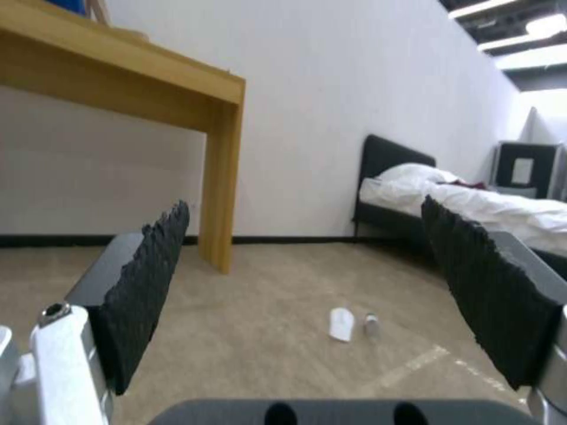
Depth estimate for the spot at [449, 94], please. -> about 366.6 cm
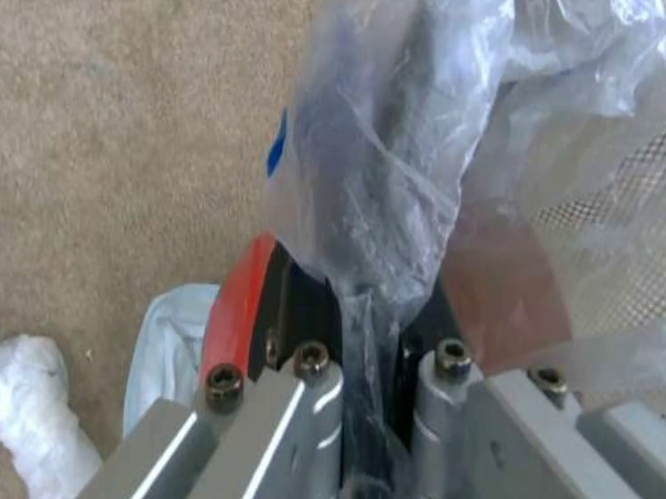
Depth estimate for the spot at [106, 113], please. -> about 40.9 cm
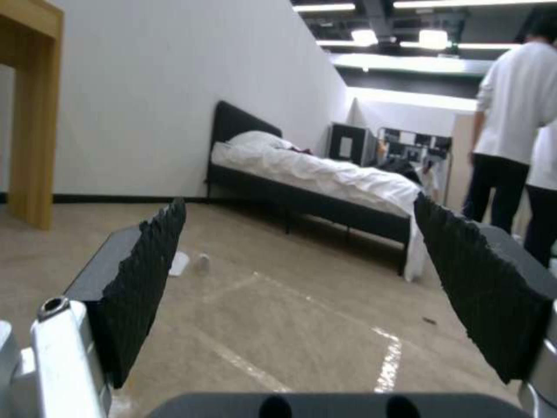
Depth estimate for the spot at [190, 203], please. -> about 277.8 cm
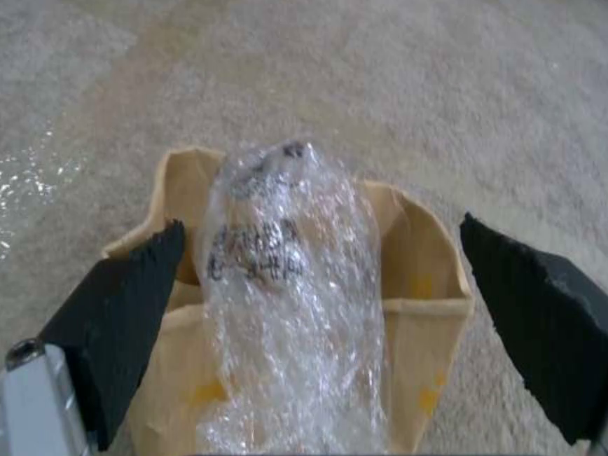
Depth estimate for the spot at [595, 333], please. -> about 7.4 cm
